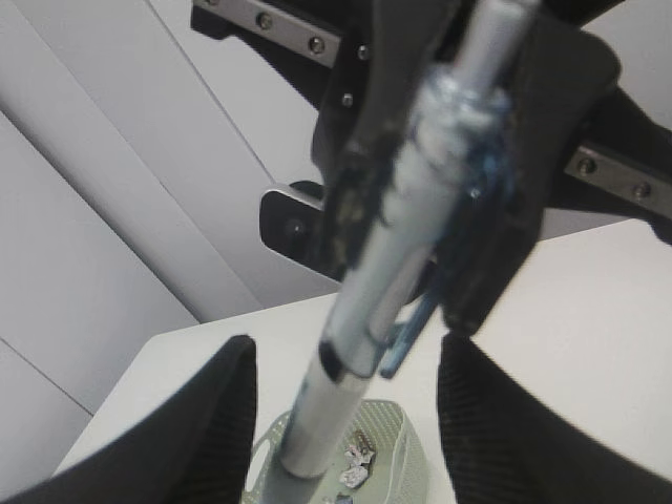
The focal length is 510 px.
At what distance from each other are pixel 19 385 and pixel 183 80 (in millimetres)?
738

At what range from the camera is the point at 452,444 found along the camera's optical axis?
107mm

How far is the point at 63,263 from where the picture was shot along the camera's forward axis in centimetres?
126.7

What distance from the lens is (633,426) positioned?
0.539 metres

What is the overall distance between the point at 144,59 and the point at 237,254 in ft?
1.729

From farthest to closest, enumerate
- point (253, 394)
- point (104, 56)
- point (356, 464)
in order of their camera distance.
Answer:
point (104, 56), point (356, 464), point (253, 394)

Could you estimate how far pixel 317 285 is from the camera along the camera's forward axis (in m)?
1.297

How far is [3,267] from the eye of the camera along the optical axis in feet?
3.763

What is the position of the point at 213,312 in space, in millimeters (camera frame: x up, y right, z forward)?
(-234, -370, 1554)

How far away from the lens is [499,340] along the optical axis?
2.359 ft

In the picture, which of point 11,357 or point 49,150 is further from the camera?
point 49,150

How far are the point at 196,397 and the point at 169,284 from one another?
151.2 centimetres

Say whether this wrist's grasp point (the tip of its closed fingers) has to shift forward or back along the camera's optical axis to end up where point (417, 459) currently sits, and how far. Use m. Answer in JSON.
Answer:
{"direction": "forward", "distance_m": 0.461}

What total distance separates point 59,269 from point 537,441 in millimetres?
1371

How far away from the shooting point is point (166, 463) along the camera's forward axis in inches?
2.76

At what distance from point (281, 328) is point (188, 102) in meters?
0.504

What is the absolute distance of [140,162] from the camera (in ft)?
4.090

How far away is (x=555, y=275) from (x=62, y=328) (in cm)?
108.2

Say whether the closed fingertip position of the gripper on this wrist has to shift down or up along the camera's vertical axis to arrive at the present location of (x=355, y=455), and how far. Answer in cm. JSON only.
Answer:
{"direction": "down", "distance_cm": 25.0}

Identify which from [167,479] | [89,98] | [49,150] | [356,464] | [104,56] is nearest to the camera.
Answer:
[167,479]

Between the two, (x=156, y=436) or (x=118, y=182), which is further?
(x=118, y=182)

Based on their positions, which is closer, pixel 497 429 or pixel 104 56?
pixel 497 429

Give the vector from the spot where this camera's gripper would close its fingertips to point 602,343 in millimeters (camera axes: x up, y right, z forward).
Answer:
(-101, 321, 513)

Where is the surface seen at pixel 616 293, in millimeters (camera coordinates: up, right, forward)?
(-77, 366, 681)

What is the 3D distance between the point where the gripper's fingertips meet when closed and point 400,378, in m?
0.672

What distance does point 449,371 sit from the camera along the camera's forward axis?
4.18 inches

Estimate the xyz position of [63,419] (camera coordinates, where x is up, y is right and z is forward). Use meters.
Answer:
(-0.416, -0.615, 1.173)
